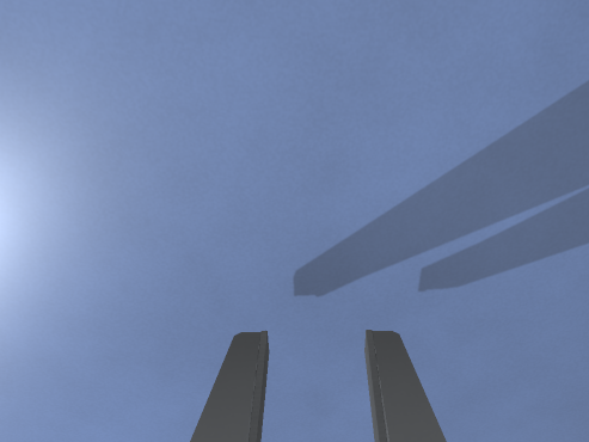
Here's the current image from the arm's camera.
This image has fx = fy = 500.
(1) Checking: how far is point (219,163) from my camera right now? Give it in millimetres.
Solution: 100
(2) Could you estimate how far point (247,171) is from the camera? Give it in millimetres.
Solution: 101
(3) how far apart point (7,220) and point (214,235)
Give it in millimetres.
Solution: 43
(4) hey which is further back, point (347,118) or point (403,281)
Solution: point (403,281)
(5) Quick one: depth of point (117,336)? Give it in millimetres.
Solution: 126
(6) If you stretched a string from point (219,163) straight to point (117,336), how long would it be? Give it in millimetres.
Solution: 56
(7) Say the depth of point (7,220). Give it in millimetres.
Solution: 107
